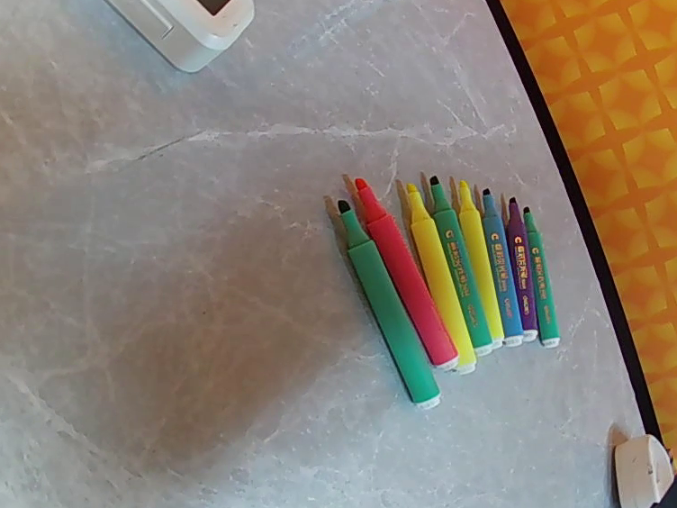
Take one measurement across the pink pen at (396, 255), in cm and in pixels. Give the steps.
True size ≈ 12.2 cm
Edge pixels: (359, 178), (450, 368)
Apparent size = √((450 - 359)² + (368 - 178)²) = 211 px
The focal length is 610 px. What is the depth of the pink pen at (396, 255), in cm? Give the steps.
Depth = focal length × true size / apparent size = 610 × 12.2 / 211 = 35.3 cm
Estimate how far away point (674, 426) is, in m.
0.742
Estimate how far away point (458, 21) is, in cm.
54.1
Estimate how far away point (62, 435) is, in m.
0.178
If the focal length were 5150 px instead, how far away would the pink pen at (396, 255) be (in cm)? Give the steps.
Depth = focal length × true size / apparent size = 5150 × 12.2 / 211 = 297.8 cm
